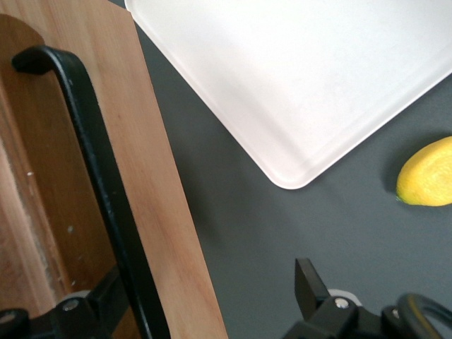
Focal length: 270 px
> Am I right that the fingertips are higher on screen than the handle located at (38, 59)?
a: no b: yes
a
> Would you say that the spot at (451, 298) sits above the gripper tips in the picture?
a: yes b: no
b
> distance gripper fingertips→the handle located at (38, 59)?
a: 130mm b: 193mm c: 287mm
a
